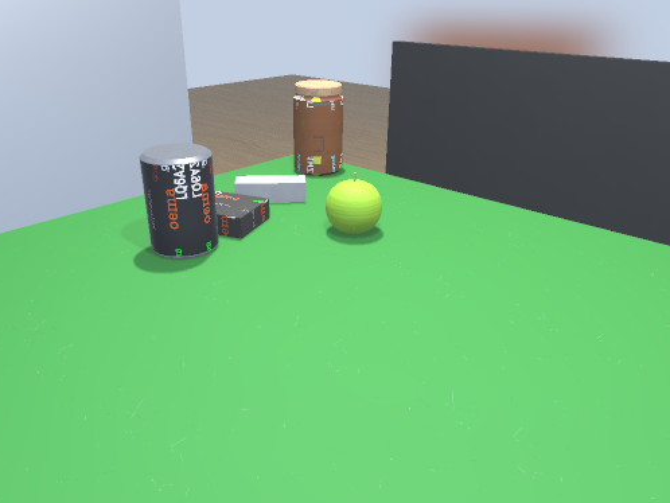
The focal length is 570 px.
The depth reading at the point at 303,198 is 775 millimeters.
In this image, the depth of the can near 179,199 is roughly 580 millimeters.
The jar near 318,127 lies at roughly 852 millimeters from the camera.
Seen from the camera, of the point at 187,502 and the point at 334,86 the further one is the point at 334,86.
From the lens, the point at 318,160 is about 874 millimeters away.
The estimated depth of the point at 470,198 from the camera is 805 millimeters.
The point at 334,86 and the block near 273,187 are 192 millimeters apart.
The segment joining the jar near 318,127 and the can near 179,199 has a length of 331 millimeters.
